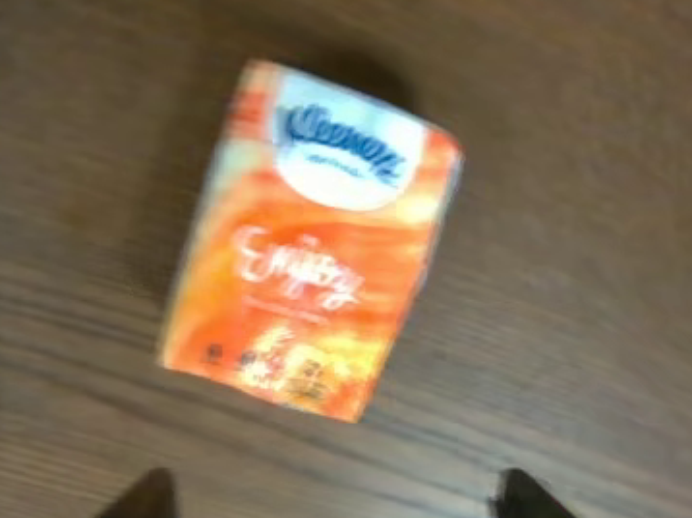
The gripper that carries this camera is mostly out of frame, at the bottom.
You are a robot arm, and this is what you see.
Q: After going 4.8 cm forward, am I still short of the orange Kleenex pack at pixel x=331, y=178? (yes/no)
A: Yes.
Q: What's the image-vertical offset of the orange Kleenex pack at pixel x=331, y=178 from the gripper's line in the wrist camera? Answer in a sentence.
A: In the gripper frame, the vertical correction needed to align with the orange Kleenex pack at pixel x=331, y=178 is 3.2 cm up.
